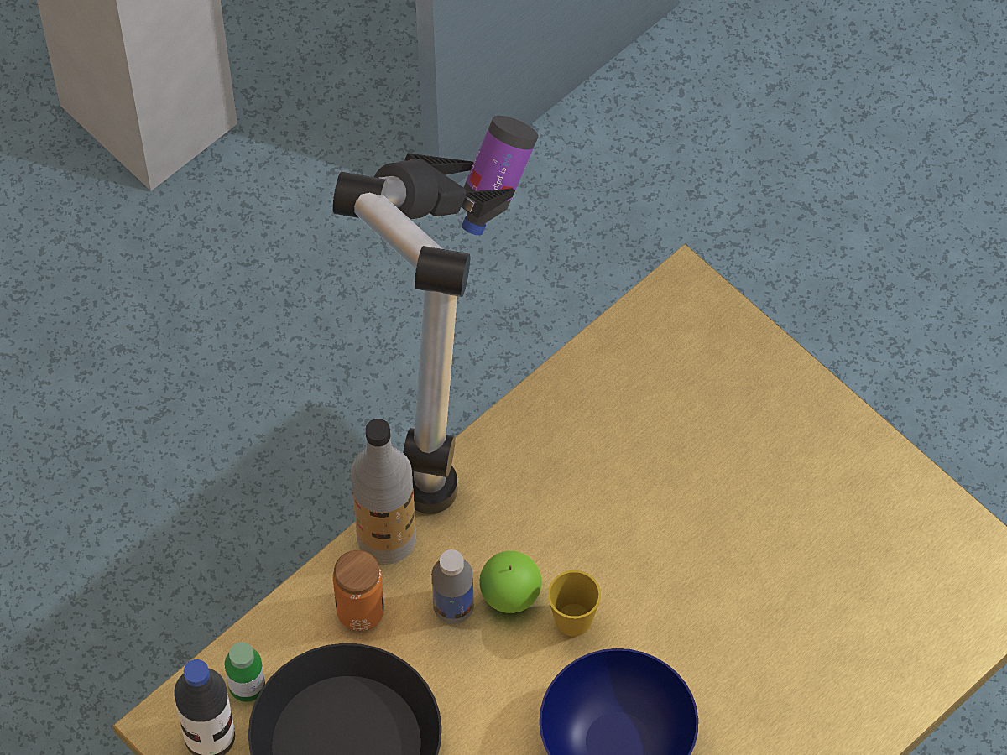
width (the cup) = 0.06 m
estimated width of the jar = 0.06 m
camera-to-cup distance = 4.40 m
the jar near (358, 590) / the bottle near (244, 672) distance = 0.17 m
